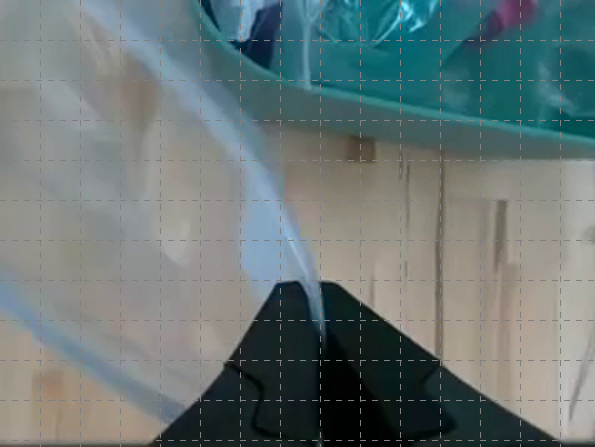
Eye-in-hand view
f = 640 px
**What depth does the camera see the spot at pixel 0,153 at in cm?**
28.4 centimetres

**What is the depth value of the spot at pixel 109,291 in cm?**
29.8 centimetres

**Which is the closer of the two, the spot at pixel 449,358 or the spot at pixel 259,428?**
the spot at pixel 259,428

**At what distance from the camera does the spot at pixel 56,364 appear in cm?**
28.7 centimetres

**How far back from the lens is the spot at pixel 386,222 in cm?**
35.2 centimetres

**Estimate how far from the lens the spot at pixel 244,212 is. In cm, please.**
31.4 centimetres

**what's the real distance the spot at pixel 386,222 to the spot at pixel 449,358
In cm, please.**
8.2 centimetres

